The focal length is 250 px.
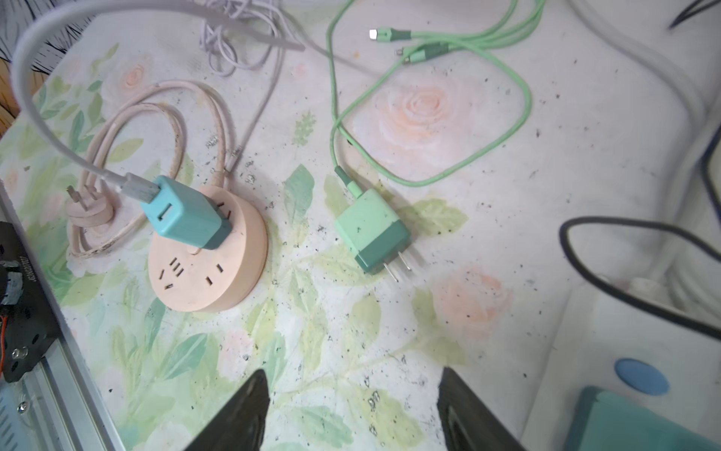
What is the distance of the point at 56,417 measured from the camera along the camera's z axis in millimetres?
252

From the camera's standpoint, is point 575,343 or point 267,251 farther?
point 267,251

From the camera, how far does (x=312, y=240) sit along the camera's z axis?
0.216 metres

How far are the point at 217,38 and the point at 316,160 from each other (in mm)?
217

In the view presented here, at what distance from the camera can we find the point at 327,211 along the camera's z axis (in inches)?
8.55

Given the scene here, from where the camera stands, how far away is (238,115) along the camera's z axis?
269 mm

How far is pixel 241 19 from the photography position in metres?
0.301

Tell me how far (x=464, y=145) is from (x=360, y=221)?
10.1 cm

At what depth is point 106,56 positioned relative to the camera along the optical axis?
361 millimetres

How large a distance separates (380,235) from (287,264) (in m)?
0.091

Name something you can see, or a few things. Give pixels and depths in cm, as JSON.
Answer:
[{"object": "mint-green charger plug", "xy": [373, 233], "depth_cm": 17.4}, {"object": "round pink socket hub", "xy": [219, 273], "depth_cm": 19.9}, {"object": "counter", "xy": [390, 362], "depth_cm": 17.9}]

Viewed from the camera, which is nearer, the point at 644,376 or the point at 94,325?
the point at 644,376

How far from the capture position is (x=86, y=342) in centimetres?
26.1

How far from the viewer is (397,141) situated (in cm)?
21.3

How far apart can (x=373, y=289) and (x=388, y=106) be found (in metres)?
0.148

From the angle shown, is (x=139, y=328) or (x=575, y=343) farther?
(x=139, y=328)

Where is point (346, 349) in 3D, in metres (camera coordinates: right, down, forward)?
(-0.005, 0.078, 0.189)

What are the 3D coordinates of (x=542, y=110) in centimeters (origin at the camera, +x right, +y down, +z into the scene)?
(14.0, -8.9, 18.7)
